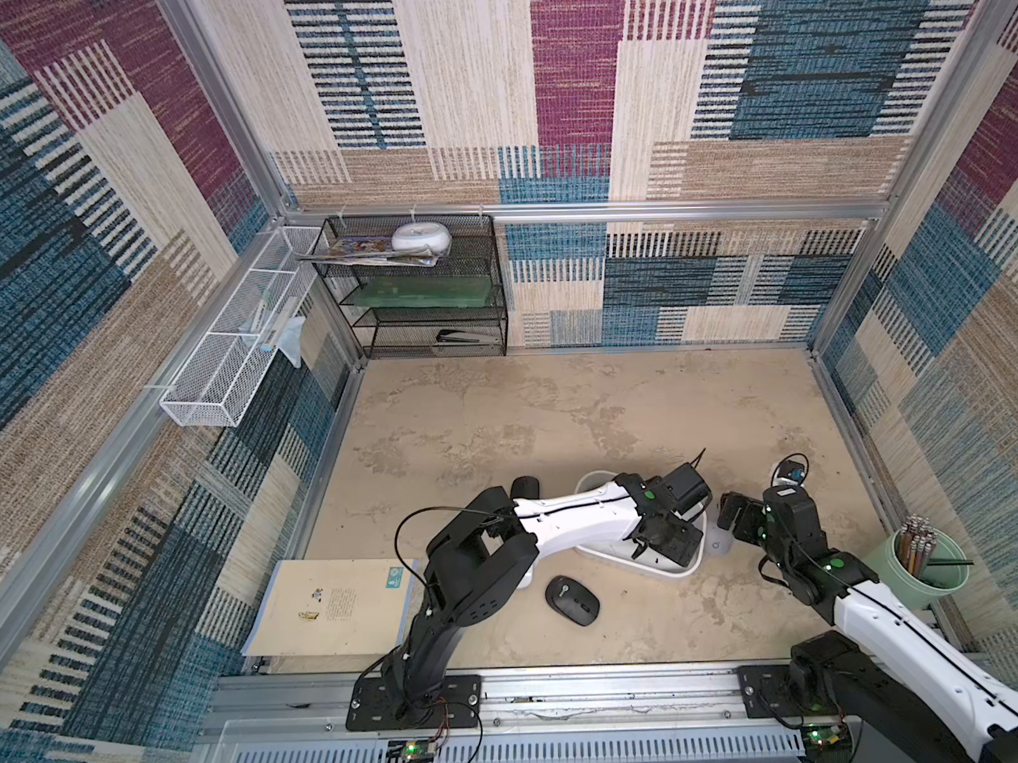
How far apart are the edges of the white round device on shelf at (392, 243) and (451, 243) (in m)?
0.108
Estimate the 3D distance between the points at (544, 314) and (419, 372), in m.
0.341
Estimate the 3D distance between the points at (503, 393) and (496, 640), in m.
0.541
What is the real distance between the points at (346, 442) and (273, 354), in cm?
34.9
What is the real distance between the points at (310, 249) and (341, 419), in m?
0.441
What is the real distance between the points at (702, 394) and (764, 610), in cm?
48.9
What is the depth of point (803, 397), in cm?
114.1
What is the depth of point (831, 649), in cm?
66.4
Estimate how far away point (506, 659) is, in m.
0.793
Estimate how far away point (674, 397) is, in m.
1.133
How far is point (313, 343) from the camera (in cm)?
109.3
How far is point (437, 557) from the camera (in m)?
0.533
